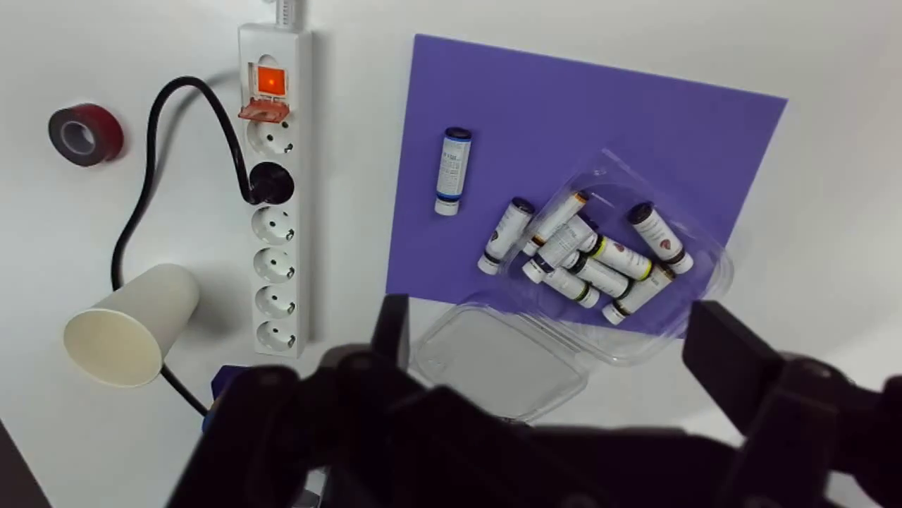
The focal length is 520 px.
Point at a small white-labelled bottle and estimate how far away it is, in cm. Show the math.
Location: (454, 170)
Endpoints: (445, 216), (459, 127)
Span in pixels = √((459 − 445)² + (216 − 127)²) = 90 px
Actual span ≈ 8.2 cm
Depth = focal length × actual span / span in pixels = 520 × 8.2 / 90 = 47.4 cm
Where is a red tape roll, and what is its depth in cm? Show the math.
Location: (84, 133)
Endpoints: (78, 104), (94, 165)
Span in pixels = √((94 − 78)² + (165 − 104)²) = 63 px
Actual span ≈ 5.3 cm
Depth = focal length × actual span / span in pixels = 520 × 5.3 / 63 = 43.7 cm
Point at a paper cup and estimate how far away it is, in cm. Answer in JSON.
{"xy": [152, 311], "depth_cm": 47.4}
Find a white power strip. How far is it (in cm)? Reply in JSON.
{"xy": [282, 239], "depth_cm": 49.0}
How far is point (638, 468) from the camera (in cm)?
8.7
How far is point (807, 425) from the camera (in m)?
0.090
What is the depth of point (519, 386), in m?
0.603
